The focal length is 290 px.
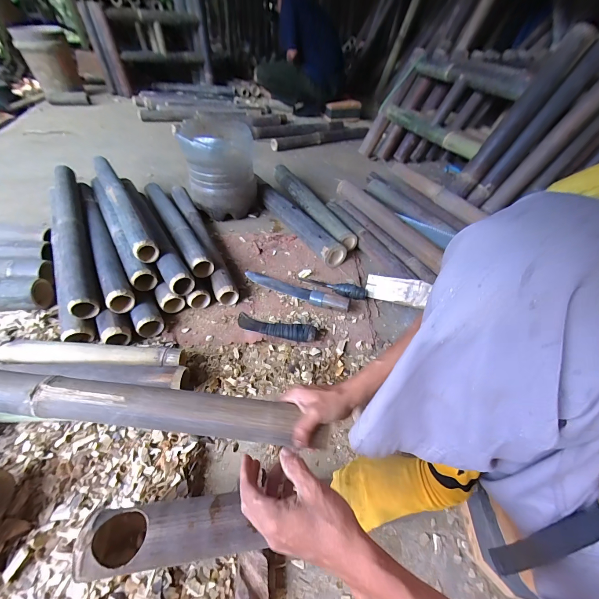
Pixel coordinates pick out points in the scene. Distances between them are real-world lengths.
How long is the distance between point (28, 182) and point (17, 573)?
136.9cm

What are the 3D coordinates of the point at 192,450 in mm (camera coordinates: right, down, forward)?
(-186, 263, 499)

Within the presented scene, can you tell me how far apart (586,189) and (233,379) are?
59.3cm

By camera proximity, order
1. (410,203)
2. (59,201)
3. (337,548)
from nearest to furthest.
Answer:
1. (337,548)
2. (59,201)
3. (410,203)

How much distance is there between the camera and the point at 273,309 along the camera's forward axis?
756mm

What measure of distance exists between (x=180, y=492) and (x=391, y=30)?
1486 mm

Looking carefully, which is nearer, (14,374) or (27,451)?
(14,374)

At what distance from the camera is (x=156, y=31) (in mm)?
2017

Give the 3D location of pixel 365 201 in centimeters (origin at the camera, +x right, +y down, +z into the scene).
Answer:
(23.3, -34.6, 100.9)

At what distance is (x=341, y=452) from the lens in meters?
0.54

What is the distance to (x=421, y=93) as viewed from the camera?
115.2 cm

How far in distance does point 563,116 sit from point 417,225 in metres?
0.51

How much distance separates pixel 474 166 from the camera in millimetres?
942

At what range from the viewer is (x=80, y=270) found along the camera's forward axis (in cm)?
63.5

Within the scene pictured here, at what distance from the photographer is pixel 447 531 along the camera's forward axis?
18.28 inches

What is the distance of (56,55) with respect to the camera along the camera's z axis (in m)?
1.83

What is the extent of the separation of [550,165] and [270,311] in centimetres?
100.4

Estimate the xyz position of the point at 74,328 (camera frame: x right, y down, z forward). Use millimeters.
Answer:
(-478, 62, 608)

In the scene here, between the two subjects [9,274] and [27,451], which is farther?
[9,274]

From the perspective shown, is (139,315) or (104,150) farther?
(104,150)

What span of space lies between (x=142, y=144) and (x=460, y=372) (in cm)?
169.9

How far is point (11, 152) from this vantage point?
1331 mm

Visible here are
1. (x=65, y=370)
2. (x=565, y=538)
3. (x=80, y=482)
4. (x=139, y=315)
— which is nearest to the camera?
(x=565, y=538)
